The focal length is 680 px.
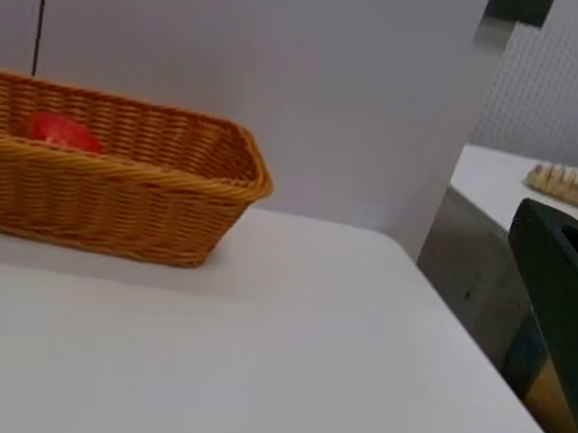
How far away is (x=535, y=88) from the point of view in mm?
1629

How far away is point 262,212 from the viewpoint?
701 mm

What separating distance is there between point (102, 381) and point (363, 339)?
0.22 meters

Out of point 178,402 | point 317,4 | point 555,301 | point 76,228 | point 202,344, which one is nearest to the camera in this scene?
point 555,301

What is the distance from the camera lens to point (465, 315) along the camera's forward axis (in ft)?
3.50

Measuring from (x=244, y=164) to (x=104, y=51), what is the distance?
0.17 meters

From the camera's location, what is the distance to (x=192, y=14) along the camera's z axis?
61.5 centimetres

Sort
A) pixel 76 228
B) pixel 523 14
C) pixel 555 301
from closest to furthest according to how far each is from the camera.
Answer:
pixel 555 301
pixel 76 228
pixel 523 14

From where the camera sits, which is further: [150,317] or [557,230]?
[150,317]

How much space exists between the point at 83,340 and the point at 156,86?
306 mm

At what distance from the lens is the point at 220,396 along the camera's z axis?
401 mm

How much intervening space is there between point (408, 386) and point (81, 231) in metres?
0.26

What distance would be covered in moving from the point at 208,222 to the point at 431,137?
30.4 centimetres

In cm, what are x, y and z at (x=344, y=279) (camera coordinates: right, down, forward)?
(4.6, 5.6, 61.0)

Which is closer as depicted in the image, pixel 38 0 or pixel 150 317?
pixel 150 317

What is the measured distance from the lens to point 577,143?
1.71 meters

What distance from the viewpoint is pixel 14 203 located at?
0.48 meters

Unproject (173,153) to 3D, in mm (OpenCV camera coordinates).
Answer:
(-111, -60, 637)

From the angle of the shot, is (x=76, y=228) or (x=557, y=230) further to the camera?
(x=76, y=228)

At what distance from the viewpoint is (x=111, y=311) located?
445 millimetres

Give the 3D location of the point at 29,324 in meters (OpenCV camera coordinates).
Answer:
(-0.163, 0.068, 0.404)

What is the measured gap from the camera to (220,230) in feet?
1.69

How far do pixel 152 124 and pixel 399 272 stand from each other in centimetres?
27.3
